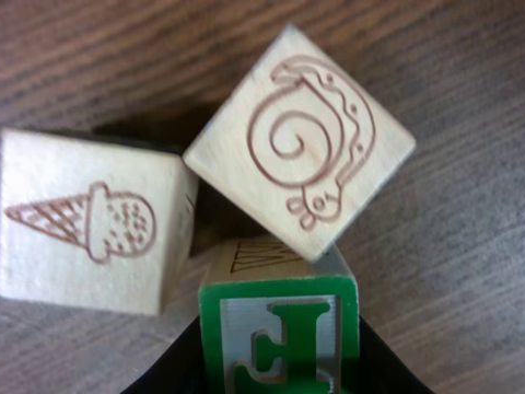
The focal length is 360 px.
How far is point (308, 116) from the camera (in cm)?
5.9
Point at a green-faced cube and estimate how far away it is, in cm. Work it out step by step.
Position in the image: (279, 301)
Edges: (200, 315), (358, 315)
Apparent size = 358 - 200 = 158 px
Real size ≈ 2.9 cm
Distance = focal length × real size / apparent size = 360 × 2.9 / 158 = 6.6 cm
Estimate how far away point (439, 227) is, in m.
0.097
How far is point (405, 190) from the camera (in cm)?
9.4
